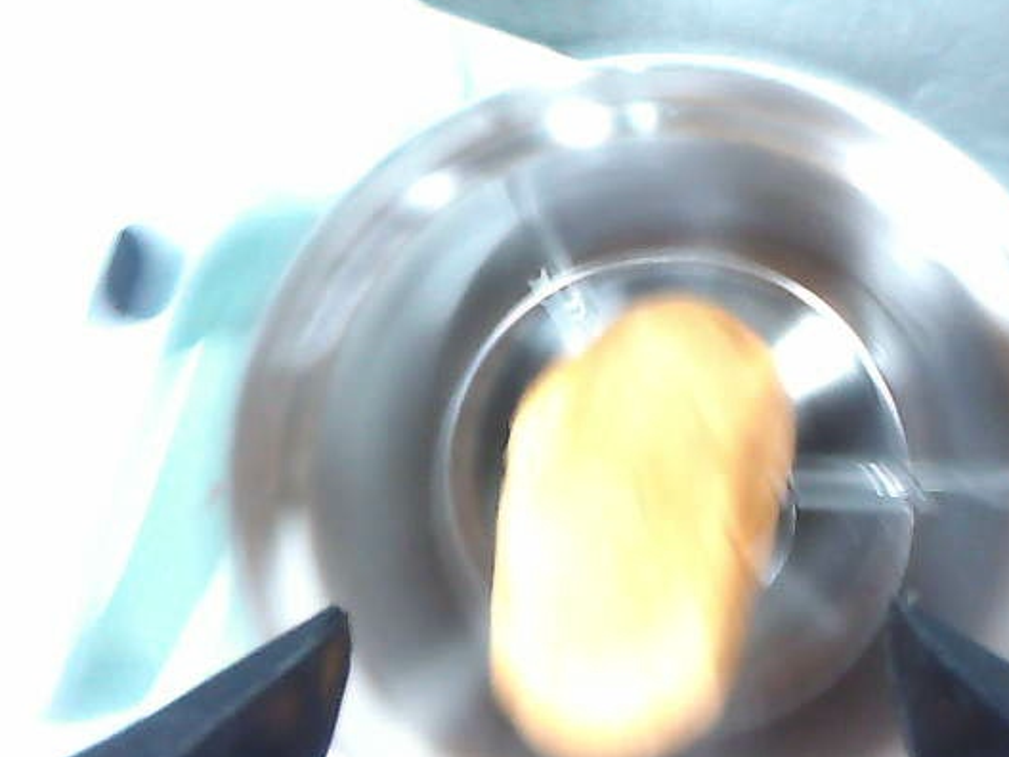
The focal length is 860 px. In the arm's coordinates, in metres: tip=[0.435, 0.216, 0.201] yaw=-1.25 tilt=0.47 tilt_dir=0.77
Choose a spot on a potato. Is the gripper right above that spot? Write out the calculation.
Potato: pixel (641, 524)
Going straight down, the gripper lands at: (657, 600)
Gap right in the picture: about -0.003 m
Gap up in the picture: about 0.014 m
Picture right, in the arm's axes = (cos(yaw), sin(yaw)) = (cos(-1.25), sin(-1.25)) = (0.315, -0.949)
Picture up, in the arm's axes = (-sin(yaw), cos(yaw)) = (0.949, 0.315)
Move = gap right * picture right + gap up * picture up = -0.003 * (0.315, -0.949) + 0.014 * (0.949, 0.315) = (0.012, 0.007) m
Target = tip + move = (0.435, 0.216) + (0.012, 0.007) = (0.447, 0.223) m
Length of the move = sqrt(0.012^2 + 0.007^2) = 0.014 m
Lined up (within 0.02 m)? 0.014 < 0.02, so yes
